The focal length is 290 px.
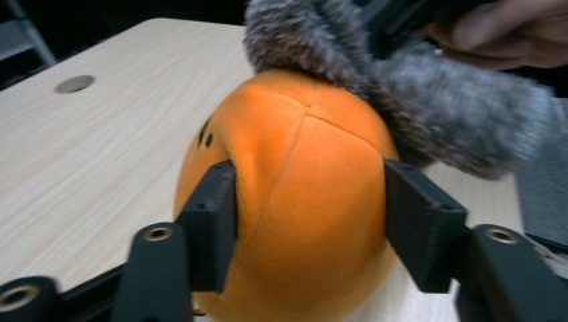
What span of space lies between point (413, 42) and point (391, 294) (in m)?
0.144

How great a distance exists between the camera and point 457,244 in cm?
7.4

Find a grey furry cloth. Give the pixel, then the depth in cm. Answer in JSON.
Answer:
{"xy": [434, 108], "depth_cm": 11.4}

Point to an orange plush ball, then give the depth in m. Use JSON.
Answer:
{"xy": [302, 168], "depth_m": 0.085}

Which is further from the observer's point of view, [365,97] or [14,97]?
[14,97]

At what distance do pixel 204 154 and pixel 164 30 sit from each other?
0.512m

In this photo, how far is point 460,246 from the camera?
0.242 ft

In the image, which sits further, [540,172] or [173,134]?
[540,172]

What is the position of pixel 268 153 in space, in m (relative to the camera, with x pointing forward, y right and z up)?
(0.087, -0.005, 0.002)

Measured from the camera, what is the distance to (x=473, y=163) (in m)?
0.113

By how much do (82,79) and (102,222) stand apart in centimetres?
27.5

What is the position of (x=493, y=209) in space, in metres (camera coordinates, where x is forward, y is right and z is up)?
(0.218, 0.159, -0.037)

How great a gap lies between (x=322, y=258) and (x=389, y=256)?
0.116 feet

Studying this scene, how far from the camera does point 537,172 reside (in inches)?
41.80

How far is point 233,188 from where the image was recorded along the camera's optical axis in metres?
0.085

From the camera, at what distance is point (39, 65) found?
65.31 inches

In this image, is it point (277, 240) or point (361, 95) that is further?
point (361, 95)

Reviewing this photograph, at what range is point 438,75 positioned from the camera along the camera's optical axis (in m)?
0.116

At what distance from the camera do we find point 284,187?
0.085 metres
